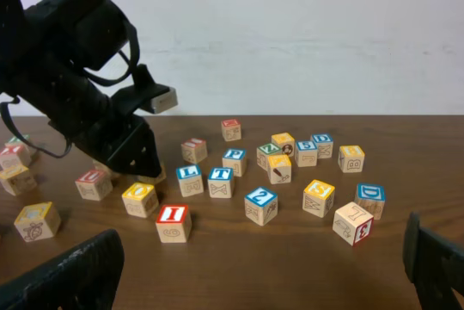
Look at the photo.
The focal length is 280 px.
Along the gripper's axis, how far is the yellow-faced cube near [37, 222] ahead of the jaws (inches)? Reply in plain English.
To be level with the yellow-faced cube near [37, 222], the gripper must still advance 6.9 in.
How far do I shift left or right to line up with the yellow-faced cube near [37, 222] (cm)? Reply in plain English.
The side-to-side move that centers the gripper on the yellow-faced cube near [37, 222] is 25.2 cm to the left.
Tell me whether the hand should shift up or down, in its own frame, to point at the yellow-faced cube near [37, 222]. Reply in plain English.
In the end effector's frame, the vertical direction toward the yellow-faced cube near [37, 222] is down.
